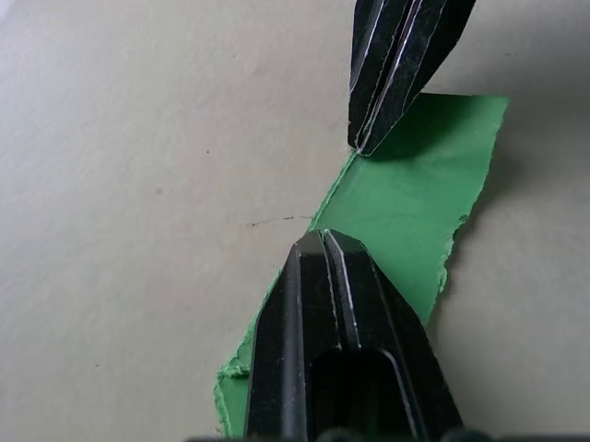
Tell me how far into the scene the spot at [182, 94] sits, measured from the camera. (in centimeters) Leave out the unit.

14.3

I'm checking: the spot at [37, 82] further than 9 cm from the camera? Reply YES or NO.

YES

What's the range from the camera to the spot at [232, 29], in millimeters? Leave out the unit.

162

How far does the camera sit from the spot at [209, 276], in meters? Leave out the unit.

0.102

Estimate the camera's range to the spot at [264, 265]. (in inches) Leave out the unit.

4.1

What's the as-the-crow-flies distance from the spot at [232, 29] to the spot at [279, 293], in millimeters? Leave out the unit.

138

